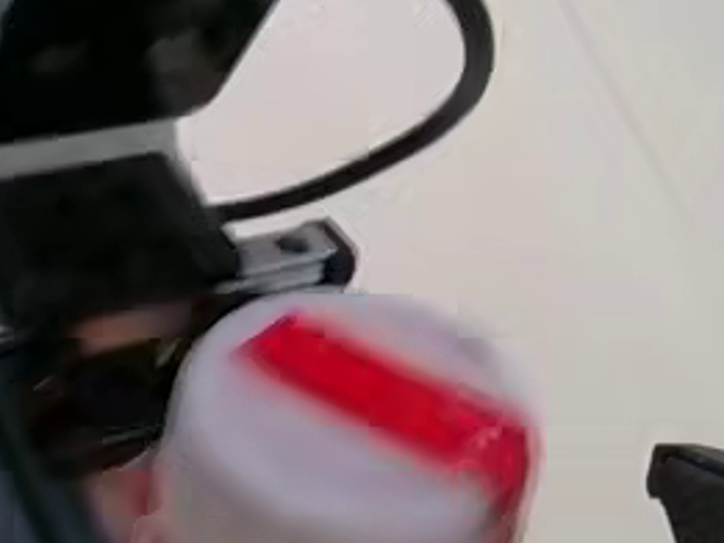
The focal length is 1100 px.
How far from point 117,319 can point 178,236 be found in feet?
0.063

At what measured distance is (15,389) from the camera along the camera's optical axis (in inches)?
6.13

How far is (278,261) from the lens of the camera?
188mm

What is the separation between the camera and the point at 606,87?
0.602m

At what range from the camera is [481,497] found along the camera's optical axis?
110 millimetres

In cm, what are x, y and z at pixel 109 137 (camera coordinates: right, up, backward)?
(-4.1, 2.2, -17.8)

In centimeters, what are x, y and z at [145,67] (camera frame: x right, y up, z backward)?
(-3.1, 2.9, -15.9)

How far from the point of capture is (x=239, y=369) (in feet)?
0.389

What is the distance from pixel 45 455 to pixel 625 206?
1.339 feet

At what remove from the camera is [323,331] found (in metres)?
0.124

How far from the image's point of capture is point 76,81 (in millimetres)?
156

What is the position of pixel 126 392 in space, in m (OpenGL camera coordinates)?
(-0.039, -0.020, -0.179)

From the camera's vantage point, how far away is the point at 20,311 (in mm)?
161

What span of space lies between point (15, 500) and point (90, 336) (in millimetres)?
33

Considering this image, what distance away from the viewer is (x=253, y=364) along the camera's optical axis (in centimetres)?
12.0
